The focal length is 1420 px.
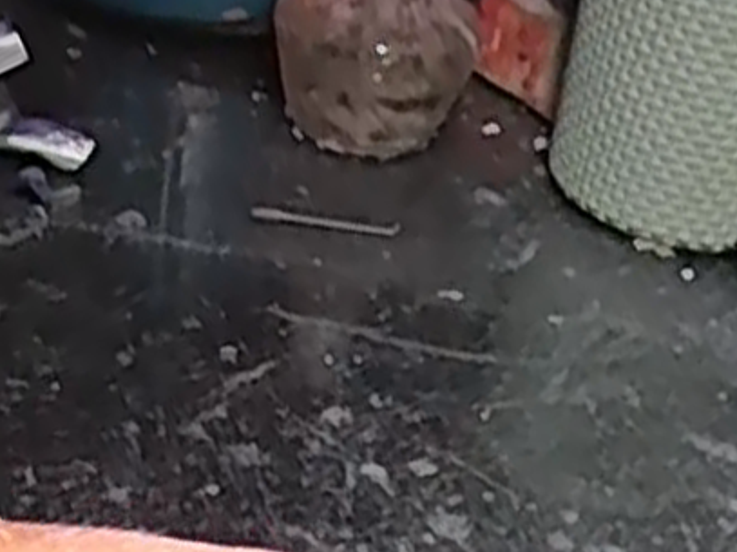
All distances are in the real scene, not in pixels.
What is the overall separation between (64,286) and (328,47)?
5.21 inches

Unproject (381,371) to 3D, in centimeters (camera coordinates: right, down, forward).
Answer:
(0.3, 2.7, 41.0)

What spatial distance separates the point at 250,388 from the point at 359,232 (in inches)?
3.88

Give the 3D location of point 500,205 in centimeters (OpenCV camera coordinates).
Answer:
(4.6, -2.5, 50.8)

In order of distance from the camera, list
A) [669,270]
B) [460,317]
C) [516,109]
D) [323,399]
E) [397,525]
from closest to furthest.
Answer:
[397,525]
[323,399]
[460,317]
[669,270]
[516,109]

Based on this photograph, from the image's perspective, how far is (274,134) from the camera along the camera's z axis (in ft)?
1.703

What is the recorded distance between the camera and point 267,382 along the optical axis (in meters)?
0.395

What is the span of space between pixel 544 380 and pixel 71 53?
0.800 feet

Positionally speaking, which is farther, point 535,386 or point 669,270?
point 669,270

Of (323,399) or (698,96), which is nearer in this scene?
(323,399)

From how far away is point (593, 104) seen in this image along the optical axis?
0.491m

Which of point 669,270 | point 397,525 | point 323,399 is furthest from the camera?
point 669,270

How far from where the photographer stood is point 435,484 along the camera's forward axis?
1.219 ft

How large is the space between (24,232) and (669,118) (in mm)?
210

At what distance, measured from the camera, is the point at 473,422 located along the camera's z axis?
397mm

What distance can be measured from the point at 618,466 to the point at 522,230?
0.409ft

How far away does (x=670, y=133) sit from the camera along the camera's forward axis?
0.471 meters

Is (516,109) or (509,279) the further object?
(516,109)

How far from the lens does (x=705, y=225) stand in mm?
487

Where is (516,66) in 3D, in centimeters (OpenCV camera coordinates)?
(5.9, -8.4, 57.5)

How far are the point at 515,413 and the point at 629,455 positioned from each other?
0.032 metres

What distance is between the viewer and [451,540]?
1.163 feet

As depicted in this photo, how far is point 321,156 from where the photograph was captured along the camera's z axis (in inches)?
20.37
